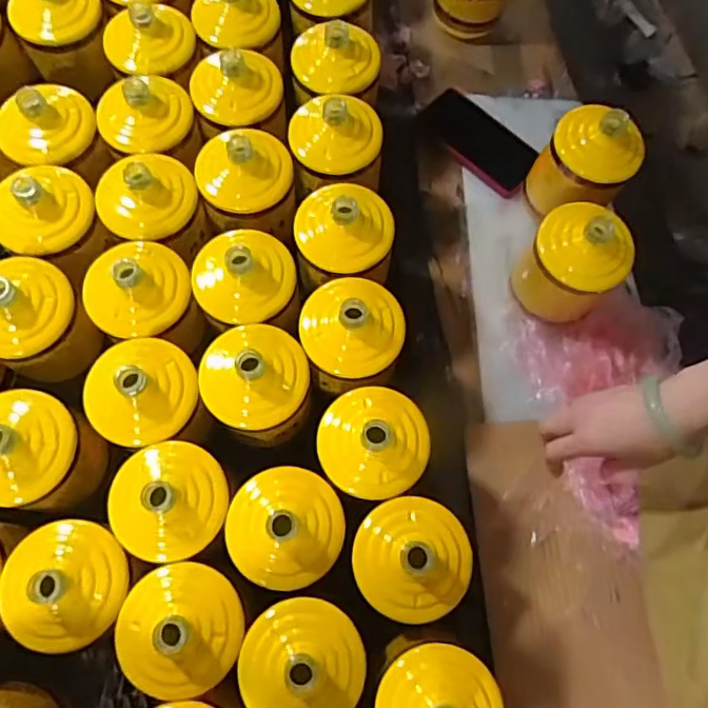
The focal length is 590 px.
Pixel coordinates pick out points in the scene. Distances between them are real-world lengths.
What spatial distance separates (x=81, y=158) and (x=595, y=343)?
1.942ft

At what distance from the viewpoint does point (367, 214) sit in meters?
0.581

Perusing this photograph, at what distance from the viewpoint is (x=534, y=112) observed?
2.650 ft

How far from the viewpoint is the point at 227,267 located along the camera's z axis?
53.6cm

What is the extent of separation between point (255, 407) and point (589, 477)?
35.7 centimetres

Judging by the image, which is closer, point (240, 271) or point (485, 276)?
point (240, 271)

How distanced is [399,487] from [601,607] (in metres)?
0.276

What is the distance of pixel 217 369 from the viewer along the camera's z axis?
52.3 centimetres

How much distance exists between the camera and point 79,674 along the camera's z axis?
0.564 meters

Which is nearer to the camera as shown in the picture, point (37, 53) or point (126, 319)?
point (126, 319)

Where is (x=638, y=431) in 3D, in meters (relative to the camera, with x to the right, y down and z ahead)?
(0.244, 0.066, 0.509)

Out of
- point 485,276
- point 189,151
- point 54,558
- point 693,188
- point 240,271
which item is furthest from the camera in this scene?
point 693,188

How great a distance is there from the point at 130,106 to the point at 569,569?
64.8 centimetres

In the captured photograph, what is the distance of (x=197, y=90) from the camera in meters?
0.638

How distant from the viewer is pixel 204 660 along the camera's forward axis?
0.453 metres

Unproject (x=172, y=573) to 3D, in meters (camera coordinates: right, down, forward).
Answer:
(-0.147, 0.178, 0.480)

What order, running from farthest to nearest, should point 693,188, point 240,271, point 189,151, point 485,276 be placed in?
point 693,188, point 485,276, point 189,151, point 240,271

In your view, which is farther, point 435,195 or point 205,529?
point 435,195

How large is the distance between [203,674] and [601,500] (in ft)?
1.365

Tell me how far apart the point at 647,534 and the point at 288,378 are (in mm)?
376

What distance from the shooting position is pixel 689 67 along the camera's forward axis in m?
2.185

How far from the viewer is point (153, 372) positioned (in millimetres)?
519

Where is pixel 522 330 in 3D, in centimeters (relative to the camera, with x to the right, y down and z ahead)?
(19.6, -2.8, 69.1)
